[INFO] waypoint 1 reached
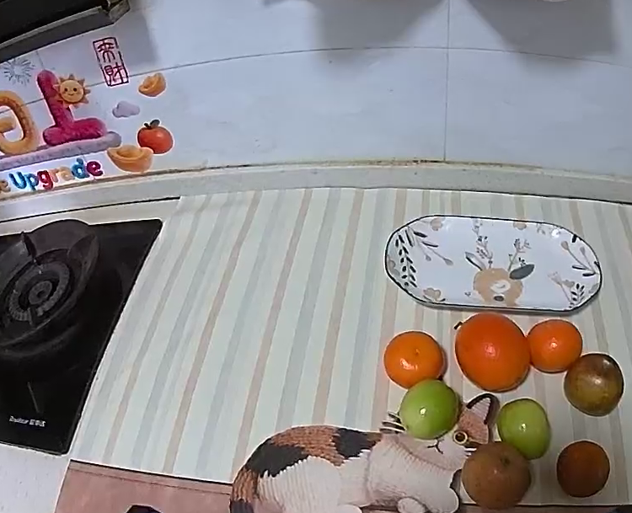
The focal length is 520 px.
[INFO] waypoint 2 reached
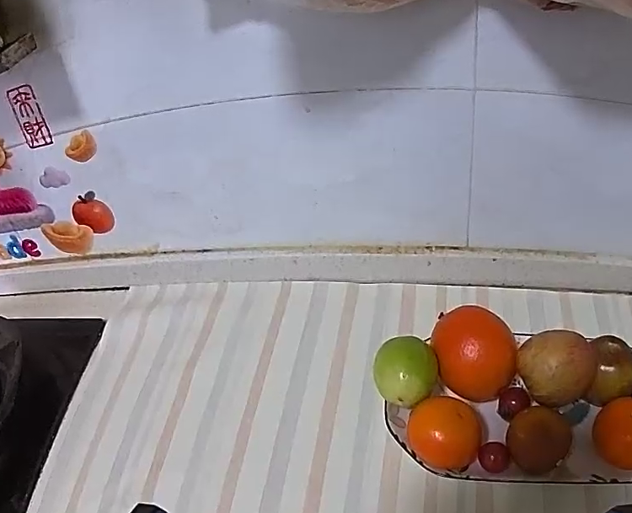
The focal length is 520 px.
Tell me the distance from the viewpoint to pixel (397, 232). 56.0 cm.
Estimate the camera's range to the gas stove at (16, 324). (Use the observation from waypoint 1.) 68.5 cm or so.
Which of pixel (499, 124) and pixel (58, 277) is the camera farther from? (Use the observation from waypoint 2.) The farther one is pixel (58, 277).
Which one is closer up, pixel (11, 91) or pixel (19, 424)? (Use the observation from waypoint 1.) The closer one is pixel (19, 424).
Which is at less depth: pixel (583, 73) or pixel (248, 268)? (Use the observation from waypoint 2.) It looks like pixel (583, 73) is nearer.
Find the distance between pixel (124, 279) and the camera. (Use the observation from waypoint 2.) That's 66.2 cm.
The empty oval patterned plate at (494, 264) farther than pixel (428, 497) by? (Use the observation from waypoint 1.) Depth difference is 19.2 cm.
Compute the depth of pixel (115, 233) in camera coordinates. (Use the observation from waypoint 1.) The camera is 82.2 cm from pixel (115, 233).
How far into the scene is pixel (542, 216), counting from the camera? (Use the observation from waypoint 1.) Around 71.0 cm.
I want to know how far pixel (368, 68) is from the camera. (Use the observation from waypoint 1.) Estimated at 66.5 cm.
